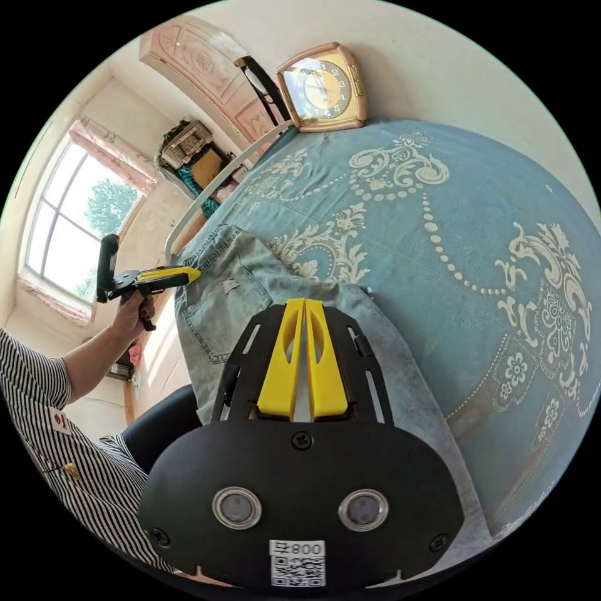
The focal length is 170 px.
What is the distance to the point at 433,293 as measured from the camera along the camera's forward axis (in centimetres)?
17.2

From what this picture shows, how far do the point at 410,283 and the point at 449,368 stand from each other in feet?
0.353

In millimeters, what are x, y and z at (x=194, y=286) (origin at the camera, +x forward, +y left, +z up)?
(351, 247, 43)

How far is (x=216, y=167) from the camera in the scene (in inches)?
56.39

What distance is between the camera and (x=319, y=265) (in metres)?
0.263

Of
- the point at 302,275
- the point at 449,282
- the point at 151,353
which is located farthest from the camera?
the point at 151,353

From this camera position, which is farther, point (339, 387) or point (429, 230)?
point (429, 230)

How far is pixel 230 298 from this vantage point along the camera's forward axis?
308 mm

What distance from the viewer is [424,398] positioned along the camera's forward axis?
0.122 m

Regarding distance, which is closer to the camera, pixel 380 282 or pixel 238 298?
pixel 380 282

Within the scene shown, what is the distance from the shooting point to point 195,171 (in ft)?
4.310

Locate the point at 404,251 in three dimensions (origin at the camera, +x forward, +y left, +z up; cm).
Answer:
(20.5, -13.4, 7.1)

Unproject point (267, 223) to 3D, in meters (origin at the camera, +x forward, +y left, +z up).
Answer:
(0.377, 0.085, 0.190)

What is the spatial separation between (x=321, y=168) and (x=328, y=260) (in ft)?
0.984

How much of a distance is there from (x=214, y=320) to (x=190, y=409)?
19.2 centimetres

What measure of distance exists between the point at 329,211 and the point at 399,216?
5.03 inches

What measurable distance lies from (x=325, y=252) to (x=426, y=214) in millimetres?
171

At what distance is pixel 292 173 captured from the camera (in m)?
0.425

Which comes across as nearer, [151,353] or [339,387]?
[339,387]

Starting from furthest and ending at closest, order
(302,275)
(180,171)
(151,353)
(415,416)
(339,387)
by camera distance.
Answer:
(151,353)
(180,171)
(302,275)
(415,416)
(339,387)

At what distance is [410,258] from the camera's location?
19.9 cm

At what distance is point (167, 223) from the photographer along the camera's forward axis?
193.8cm

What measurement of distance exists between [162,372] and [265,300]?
1.999m
